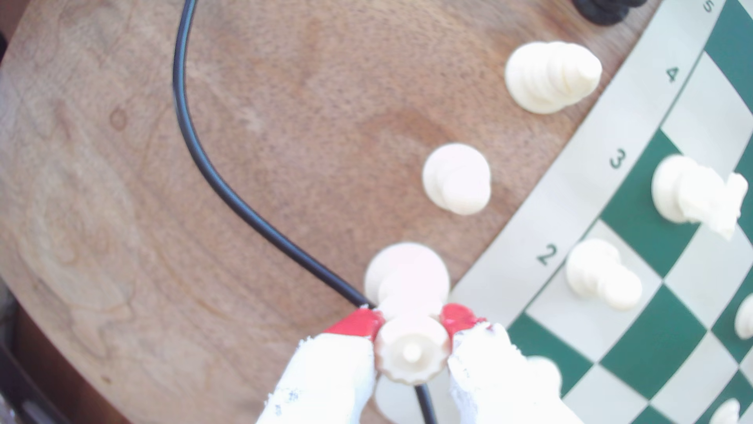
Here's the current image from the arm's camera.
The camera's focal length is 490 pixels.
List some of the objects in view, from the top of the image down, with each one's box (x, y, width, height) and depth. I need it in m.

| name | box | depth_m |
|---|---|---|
| green white chessboard | [450, 0, 303, 424] | 0.124 |
| white chess pawn | [505, 41, 97, 73] | 0.103 |
| white chess pawn | [422, 143, 69, 72] | 0.121 |
| white chess pawn | [651, 155, 97, 85] | 0.118 |
| white chess pawn | [566, 239, 76, 72] | 0.125 |
| white chess pawn | [365, 243, 85, 142] | 0.131 |

